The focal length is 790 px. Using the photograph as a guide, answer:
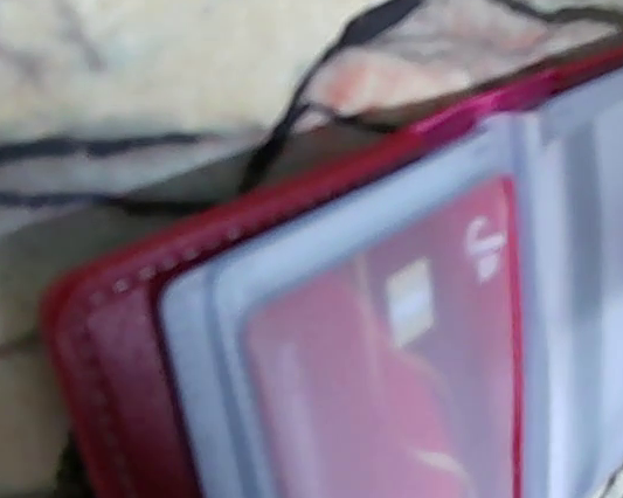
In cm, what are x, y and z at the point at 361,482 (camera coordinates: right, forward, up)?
(0.7, 10.9, -3.3)

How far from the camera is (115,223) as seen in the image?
87 millimetres

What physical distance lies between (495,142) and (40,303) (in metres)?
0.07

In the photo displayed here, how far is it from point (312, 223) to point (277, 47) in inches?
0.91

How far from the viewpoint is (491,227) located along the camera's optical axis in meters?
0.12

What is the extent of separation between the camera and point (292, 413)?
3.82 inches

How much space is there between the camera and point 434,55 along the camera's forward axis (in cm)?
11.7

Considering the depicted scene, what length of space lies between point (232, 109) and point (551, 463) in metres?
0.10

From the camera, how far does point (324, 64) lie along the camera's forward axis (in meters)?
0.10

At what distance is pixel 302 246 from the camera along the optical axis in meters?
0.09

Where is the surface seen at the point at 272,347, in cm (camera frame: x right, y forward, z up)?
(-0.5, 9.3, -1.2)

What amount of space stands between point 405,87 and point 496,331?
42mm

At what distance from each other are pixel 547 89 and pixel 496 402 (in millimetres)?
55

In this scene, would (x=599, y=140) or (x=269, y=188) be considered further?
(x=599, y=140)

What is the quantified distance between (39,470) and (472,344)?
2.68 inches

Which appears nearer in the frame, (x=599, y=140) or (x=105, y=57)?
(x=105, y=57)

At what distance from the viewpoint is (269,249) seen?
0.295 ft

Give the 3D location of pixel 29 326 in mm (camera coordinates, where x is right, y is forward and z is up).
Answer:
(-31, 82, -8)

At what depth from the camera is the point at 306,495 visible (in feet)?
0.33

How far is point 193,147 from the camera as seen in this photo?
0.09 meters
